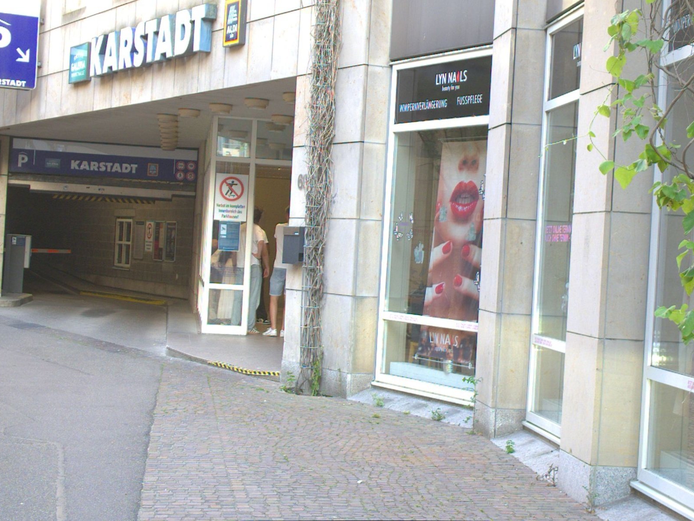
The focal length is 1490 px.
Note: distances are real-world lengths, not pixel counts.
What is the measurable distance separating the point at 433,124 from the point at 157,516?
6513 mm

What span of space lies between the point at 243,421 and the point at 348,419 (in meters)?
0.93

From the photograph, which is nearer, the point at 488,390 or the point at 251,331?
the point at 488,390

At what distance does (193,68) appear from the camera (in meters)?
18.7

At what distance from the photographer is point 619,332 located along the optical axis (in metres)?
8.73

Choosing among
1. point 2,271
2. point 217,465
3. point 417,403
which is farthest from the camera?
point 2,271

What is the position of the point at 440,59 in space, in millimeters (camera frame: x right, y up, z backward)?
(874, 1864, -13902)

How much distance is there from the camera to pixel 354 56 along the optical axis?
48.5ft

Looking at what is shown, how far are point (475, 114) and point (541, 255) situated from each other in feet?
6.97

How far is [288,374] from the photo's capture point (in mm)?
15794

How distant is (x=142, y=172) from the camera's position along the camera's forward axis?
28.7 metres

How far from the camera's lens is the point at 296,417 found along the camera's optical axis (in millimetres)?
12895

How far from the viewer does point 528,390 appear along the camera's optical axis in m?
11.7

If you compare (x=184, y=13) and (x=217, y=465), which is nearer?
(x=217, y=465)

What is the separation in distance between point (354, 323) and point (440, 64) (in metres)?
2.66

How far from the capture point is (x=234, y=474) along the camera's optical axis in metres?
9.67

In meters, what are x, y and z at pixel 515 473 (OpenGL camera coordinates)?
(1.15, -1.45, -10.17)

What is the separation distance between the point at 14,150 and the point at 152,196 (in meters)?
2.75

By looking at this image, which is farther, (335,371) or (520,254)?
(335,371)

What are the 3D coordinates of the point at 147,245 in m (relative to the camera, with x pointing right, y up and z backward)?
(-4.63, 0.35, -34.50)

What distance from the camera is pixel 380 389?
1451 centimetres

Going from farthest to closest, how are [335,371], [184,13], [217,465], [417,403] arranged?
[184,13] → [335,371] → [417,403] → [217,465]

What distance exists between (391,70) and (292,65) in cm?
192
